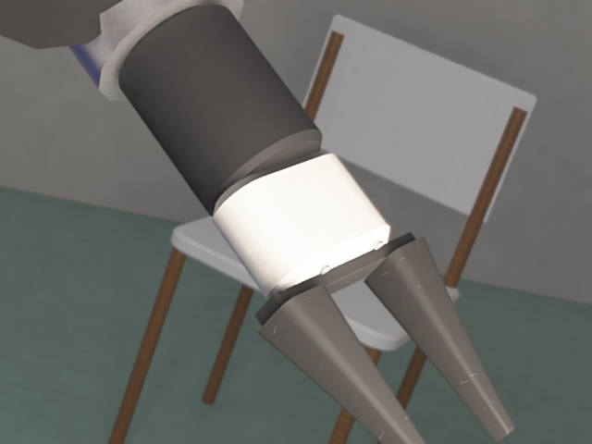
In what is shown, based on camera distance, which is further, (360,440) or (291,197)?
(360,440)

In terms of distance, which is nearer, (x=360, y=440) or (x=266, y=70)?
(x=266, y=70)

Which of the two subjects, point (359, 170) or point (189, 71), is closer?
point (189, 71)

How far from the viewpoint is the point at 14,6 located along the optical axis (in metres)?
0.507

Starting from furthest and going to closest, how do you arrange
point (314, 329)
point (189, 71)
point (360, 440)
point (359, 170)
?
point (359, 170) > point (360, 440) > point (189, 71) > point (314, 329)

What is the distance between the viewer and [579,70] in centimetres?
380.0

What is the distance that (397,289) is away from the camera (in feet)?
1.670

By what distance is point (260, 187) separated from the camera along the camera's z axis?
1.587ft

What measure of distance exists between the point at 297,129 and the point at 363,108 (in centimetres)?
184.6

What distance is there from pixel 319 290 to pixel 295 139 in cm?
6.5

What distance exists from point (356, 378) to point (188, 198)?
3098mm

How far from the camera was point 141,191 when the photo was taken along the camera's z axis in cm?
348.2

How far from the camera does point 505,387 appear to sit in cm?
321.0

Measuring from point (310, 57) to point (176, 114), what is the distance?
3020mm

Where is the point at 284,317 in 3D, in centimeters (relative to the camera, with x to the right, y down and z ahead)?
(-0.4, 3.6, 46.3)

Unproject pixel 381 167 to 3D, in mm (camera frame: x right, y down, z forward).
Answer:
(163, -103, 2329)

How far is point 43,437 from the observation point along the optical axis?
7.271ft

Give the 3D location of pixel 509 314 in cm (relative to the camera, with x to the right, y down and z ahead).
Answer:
(66.1, 28.8, 378.4)

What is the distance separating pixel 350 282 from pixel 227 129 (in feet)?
0.267

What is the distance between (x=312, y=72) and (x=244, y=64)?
3.028 metres

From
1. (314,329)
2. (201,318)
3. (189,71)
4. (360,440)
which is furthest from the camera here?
(201,318)

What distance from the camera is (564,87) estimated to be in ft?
12.491

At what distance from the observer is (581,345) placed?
12.283ft
